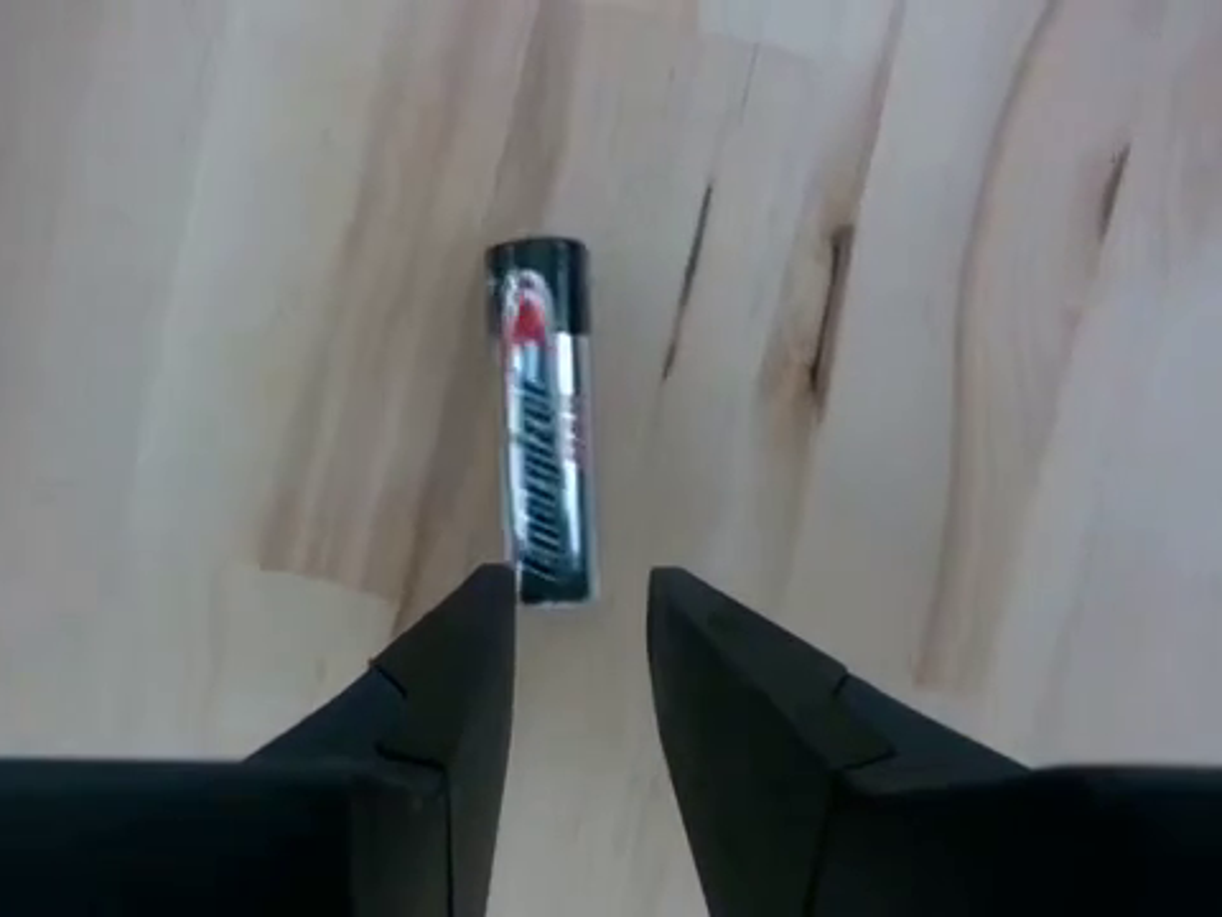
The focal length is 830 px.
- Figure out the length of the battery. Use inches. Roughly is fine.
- ~2 inches
